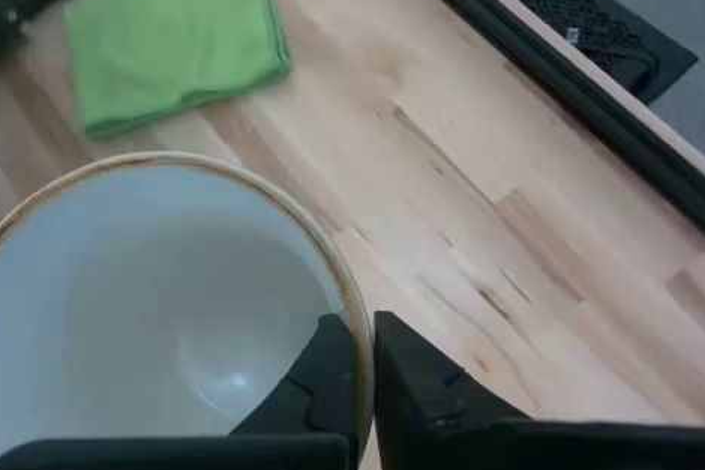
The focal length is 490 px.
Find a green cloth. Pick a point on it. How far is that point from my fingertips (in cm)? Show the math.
Where the fingertips would meet: pixel (350, 331), depth ≈ 10.9 cm
Green cloth: pixel (176, 36), depth ≈ 43.8 cm
Forward = object depth - fingertip depth = 43.8 - 10.9 = 32.9 cm
Right of the fingertips ≈ -12.5 cm
Down from the fingertips ≈ -20.9 cm
Total distance = √(forward² + right² + down²) = √(32.9² + (-12.5)² + (-20.9)²) = 40.9 cm
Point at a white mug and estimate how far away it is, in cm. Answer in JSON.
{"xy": [153, 281], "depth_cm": 13.5}
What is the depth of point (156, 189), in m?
0.117
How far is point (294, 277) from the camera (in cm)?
12.9
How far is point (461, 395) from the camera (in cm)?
6.7
